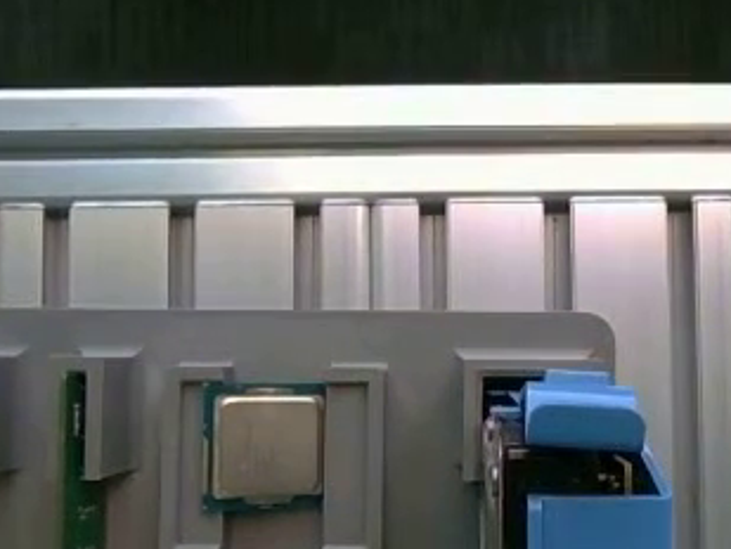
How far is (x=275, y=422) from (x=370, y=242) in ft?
0.208

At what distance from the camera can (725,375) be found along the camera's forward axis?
286 mm

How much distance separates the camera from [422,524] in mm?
285

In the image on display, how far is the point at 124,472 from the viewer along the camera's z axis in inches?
11.48

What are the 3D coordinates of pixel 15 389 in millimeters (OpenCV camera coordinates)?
(-104, 35, 298)

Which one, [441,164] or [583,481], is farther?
[441,164]

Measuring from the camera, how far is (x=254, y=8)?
46.27 inches

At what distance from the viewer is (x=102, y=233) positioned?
0.308 meters

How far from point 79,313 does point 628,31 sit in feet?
3.137

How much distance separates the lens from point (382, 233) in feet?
0.983

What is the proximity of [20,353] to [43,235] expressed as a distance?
0.126ft

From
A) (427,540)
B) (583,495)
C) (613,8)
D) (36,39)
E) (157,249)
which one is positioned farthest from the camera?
(36,39)

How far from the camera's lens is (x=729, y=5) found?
1099 mm

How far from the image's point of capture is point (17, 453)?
0.297 meters

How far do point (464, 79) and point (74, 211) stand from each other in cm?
87.7

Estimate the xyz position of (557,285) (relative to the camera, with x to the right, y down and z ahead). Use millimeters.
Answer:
(62, 3, 296)

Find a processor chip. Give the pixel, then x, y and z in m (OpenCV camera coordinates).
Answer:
(261,446), at (-0.030, 0.051, 0.282)

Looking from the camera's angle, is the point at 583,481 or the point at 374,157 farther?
the point at 374,157
